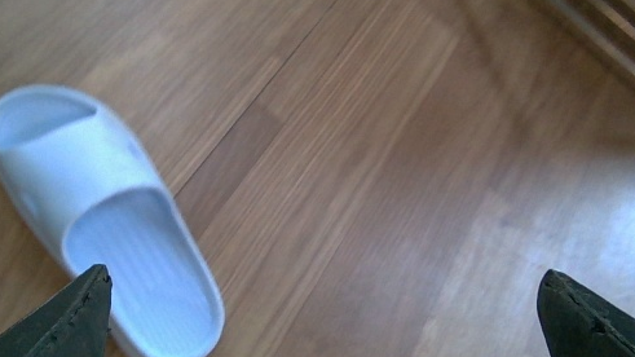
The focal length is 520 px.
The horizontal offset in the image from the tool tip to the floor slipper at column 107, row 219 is 0.140 m to the left.
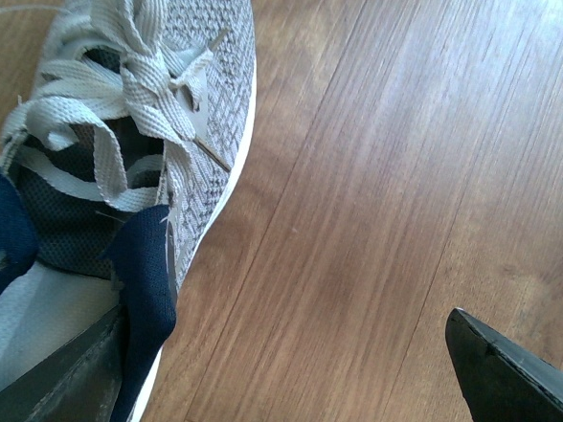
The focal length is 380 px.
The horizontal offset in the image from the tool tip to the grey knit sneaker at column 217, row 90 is 0.023 m to the left.
